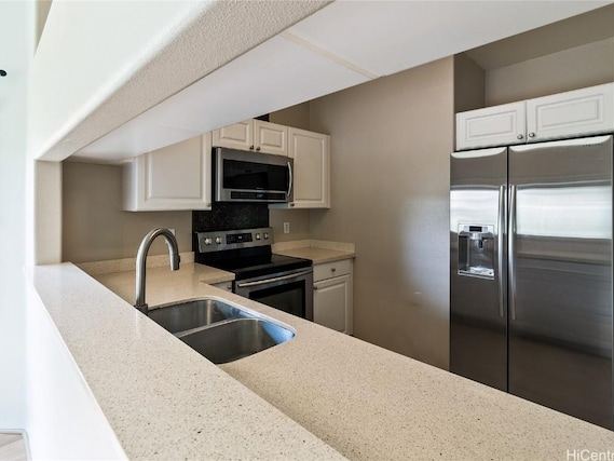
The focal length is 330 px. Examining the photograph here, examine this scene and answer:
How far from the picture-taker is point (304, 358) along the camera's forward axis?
0.97 metres

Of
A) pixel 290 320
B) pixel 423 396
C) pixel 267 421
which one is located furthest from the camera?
pixel 290 320

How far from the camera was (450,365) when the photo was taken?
2.53m

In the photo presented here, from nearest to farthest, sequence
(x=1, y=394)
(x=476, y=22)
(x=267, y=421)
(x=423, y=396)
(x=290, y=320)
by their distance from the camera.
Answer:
(x=267, y=421)
(x=476, y=22)
(x=423, y=396)
(x=290, y=320)
(x=1, y=394)

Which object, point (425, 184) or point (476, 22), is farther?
point (425, 184)

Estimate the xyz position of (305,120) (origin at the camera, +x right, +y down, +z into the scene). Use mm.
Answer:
(-11, -1214, 3606)

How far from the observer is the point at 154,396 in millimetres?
565

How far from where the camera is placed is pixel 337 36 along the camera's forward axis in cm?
69

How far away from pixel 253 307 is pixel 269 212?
1.89 meters

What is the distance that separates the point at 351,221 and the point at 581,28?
2196mm

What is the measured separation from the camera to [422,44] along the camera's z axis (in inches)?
28.8

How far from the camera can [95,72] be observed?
0.84m

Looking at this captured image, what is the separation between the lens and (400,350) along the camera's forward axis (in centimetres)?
288

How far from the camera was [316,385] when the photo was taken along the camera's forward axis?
81 centimetres

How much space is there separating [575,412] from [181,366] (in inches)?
93.9

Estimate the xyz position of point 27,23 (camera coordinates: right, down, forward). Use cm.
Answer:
(-189, -140, 222)

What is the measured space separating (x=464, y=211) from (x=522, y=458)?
2017 mm

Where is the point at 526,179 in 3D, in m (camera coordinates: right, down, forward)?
(1.39, -0.32, 2.06)

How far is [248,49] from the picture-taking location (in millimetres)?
577

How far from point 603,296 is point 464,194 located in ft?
3.19

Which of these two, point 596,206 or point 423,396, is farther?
point 596,206

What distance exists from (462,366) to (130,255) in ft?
8.53
